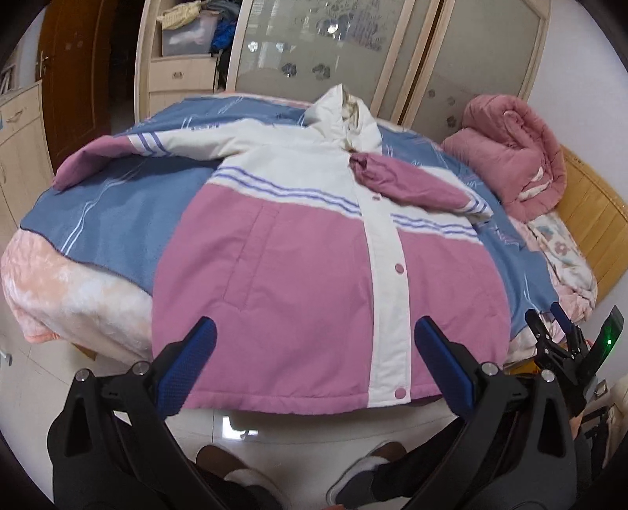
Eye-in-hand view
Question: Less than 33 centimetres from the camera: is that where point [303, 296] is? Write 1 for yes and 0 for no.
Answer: 1

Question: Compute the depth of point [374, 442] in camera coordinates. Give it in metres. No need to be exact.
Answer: around 0.55 metres

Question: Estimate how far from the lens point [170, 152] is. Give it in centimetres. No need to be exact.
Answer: around 33 centimetres

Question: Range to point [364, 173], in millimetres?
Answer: around 453 millimetres

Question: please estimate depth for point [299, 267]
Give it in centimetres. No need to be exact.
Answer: around 28 centimetres

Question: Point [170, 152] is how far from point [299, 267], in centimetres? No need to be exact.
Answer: around 29 centimetres

